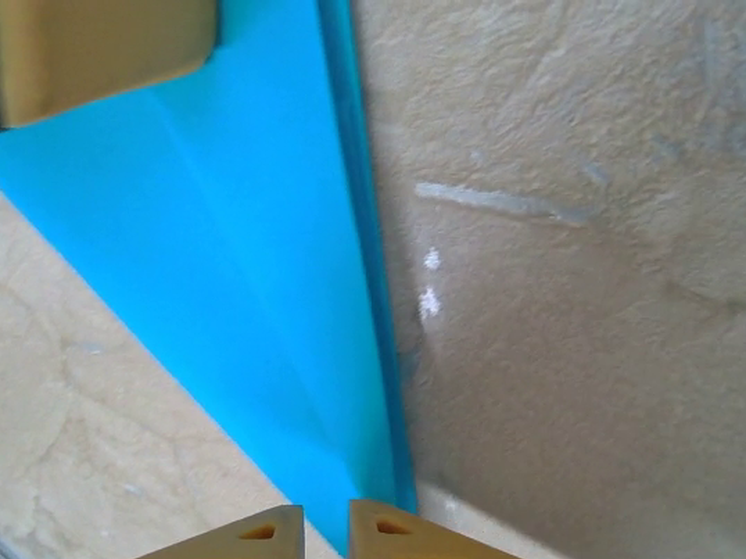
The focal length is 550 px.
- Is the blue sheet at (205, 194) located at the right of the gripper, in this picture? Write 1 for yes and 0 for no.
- 0
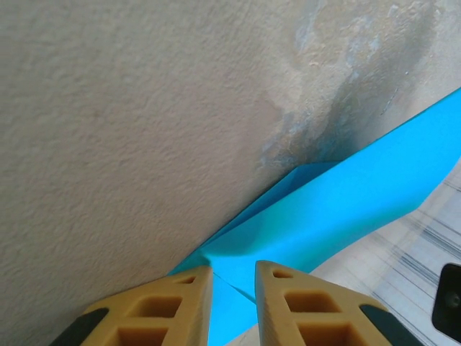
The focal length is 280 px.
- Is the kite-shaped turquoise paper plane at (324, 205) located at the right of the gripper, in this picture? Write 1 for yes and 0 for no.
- 1
